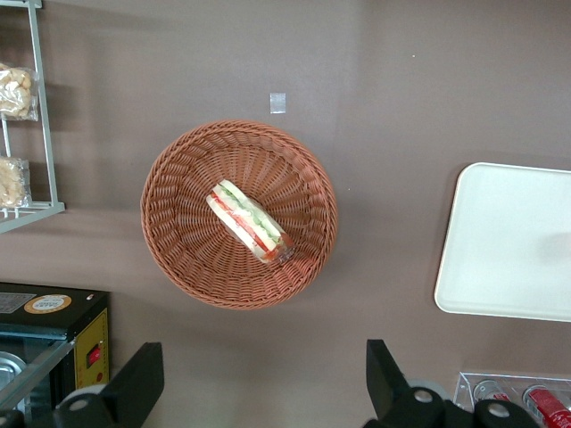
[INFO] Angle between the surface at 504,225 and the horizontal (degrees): 1
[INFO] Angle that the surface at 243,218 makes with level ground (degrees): 45
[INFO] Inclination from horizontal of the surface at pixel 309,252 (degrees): 55
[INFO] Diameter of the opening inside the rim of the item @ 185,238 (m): 0.272
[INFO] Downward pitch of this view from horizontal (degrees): 77
